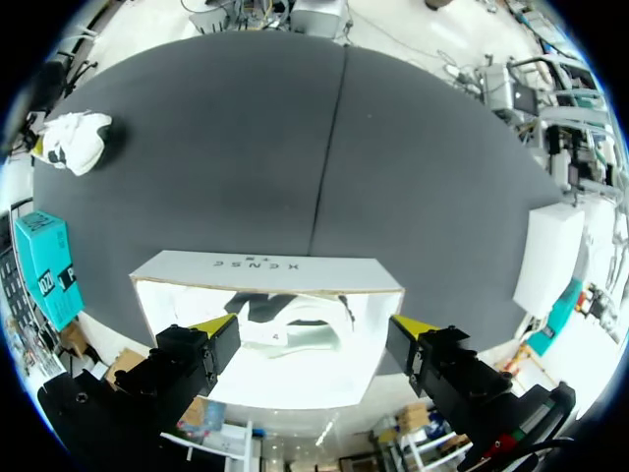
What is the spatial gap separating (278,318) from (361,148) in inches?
10.36

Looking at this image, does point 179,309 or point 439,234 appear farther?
point 439,234

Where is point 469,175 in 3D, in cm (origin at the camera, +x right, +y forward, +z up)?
(29.3, 30.5, 12.8)

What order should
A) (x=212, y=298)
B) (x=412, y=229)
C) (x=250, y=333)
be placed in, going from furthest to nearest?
(x=412, y=229) > (x=212, y=298) > (x=250, y=333)

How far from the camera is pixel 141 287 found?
0.21m

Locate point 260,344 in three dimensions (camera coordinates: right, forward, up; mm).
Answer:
(-75, 250, -139)

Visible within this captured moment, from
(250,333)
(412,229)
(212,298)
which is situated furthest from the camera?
(412,229)

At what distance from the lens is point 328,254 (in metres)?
0.32

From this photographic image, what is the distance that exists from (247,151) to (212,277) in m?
0.18

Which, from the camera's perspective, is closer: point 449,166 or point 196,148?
point 196,148

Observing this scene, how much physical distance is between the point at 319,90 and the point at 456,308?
52.7 centimetres

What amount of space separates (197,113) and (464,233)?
52.4cm

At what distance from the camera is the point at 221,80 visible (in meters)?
0.22

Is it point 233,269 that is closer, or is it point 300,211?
point 233,269

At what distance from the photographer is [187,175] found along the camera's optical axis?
10.43 inches

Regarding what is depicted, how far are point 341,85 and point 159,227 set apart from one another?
375 mm

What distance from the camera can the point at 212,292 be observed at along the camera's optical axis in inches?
10.82

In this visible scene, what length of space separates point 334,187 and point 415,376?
0.26 meters

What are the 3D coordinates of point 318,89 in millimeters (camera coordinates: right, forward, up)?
(3, 247, 224)

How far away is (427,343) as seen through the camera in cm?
7.0

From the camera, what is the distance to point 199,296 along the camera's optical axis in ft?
0.90

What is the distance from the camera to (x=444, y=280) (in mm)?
367

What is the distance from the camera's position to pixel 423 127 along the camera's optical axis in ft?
0.90
